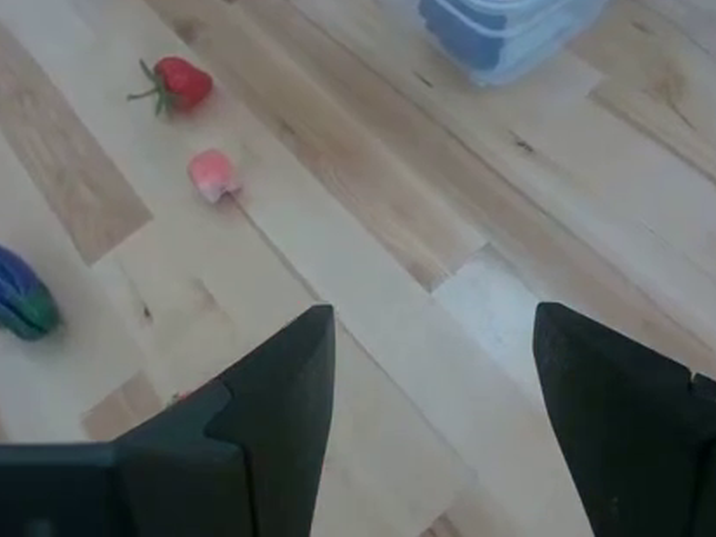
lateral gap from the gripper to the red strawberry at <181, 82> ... 135mm to the left.
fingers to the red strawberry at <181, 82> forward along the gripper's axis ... 261mm.
